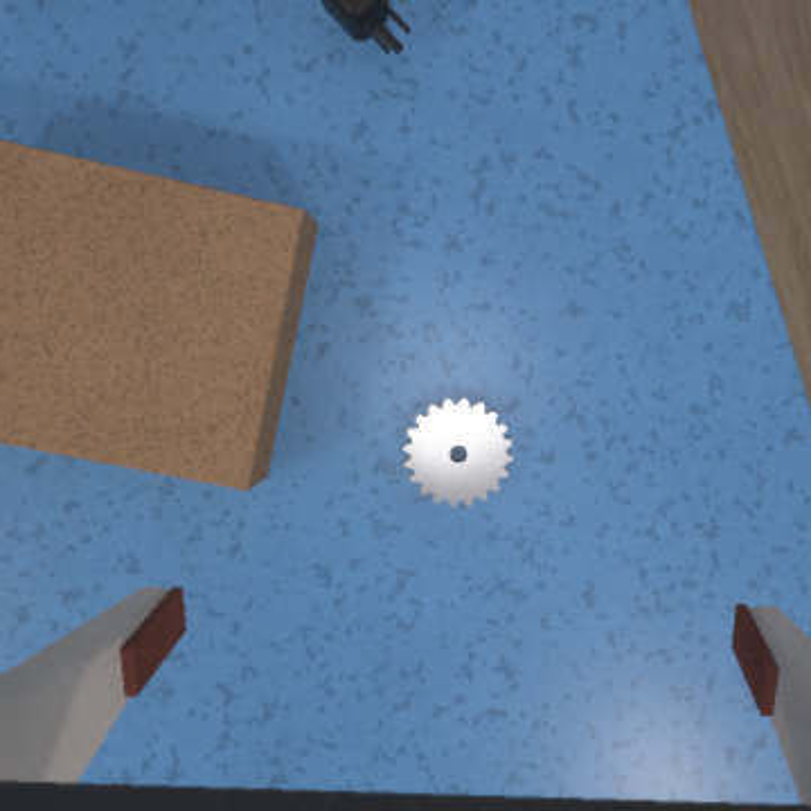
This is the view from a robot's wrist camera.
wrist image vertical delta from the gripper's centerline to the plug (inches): up 5.6
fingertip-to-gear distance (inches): 9.8
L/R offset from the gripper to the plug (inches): left 2.3
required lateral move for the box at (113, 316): left
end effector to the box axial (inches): 8.3
